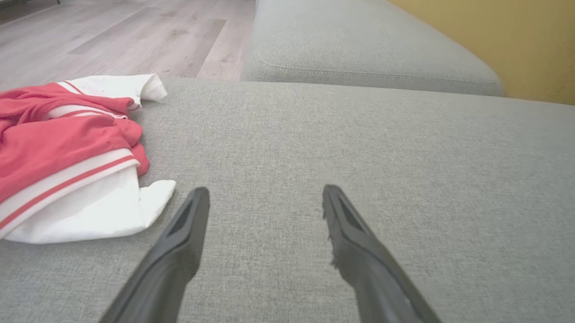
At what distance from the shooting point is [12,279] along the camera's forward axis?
0.503 ft

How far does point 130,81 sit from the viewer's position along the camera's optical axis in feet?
1.037

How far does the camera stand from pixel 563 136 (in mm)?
334

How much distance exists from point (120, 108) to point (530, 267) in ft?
1.173

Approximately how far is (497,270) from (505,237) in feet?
0.105

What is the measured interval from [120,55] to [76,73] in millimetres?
277

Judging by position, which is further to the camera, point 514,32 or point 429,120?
point 514,32

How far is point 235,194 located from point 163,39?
71.64 inches

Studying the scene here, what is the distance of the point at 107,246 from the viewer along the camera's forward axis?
17.5 cm

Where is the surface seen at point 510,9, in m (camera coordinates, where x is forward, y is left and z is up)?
(0.680, -0.506, 0.348)

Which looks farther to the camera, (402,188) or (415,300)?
(402,188)

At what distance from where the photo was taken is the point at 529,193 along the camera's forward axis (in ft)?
0.807

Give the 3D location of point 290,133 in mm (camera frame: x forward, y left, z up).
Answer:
(291, -3, 29)

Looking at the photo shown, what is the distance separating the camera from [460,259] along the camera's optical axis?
19.3cm

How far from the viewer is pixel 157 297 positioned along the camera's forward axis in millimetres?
62

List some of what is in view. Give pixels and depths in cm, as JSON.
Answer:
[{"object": "garment", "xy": [29, 158], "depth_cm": 18.3}]

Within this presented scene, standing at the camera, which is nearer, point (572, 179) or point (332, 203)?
point (332, 203)

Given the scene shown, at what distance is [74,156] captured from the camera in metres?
0.186
